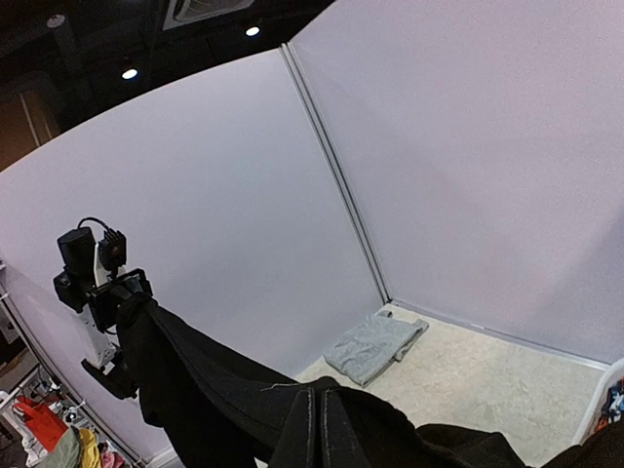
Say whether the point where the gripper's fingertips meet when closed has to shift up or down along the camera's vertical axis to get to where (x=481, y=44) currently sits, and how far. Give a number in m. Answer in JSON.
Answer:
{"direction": "up", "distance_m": 0.389}

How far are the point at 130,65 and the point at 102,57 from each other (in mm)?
432

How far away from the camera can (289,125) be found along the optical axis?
0.956 meters

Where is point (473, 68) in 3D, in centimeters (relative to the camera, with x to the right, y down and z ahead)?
(29.7, -30.5, 51.9)

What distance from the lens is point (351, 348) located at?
966mm

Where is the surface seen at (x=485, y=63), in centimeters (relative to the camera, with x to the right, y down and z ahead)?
(31.0, -30.5, 49.4)

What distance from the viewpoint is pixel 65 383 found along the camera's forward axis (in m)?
0.651

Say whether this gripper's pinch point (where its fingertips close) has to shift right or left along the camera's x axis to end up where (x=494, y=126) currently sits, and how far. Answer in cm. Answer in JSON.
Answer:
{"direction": "right", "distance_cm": 34.5}

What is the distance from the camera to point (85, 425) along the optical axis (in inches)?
32.10

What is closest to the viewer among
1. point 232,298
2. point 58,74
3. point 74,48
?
point 232,298

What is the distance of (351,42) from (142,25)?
2.920 meters

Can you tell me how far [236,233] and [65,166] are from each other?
0.493m

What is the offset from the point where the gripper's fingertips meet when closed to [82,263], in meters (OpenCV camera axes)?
(-0.357, -0.005, 0.333)

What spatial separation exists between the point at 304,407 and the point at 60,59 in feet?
11.764

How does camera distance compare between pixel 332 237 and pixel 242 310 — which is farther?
pixel 332 237

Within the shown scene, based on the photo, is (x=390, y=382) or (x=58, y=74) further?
(x=58, y=74)

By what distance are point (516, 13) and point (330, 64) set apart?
528 mm

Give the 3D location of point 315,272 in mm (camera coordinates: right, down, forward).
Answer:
(5, 124, 1037)

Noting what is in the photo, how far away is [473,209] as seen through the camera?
2.274 ft

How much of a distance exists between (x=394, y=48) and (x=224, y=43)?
3659 mm

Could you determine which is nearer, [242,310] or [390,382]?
[390,382]

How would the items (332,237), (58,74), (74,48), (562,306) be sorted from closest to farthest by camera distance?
(562,306), (332,237), (74,48), (58,74)

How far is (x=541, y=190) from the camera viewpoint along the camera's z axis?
0.529 m

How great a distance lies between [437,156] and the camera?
70.6cm

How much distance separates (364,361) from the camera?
89.1 cm

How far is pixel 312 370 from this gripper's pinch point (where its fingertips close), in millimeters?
970

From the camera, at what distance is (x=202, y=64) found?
136.46 inches
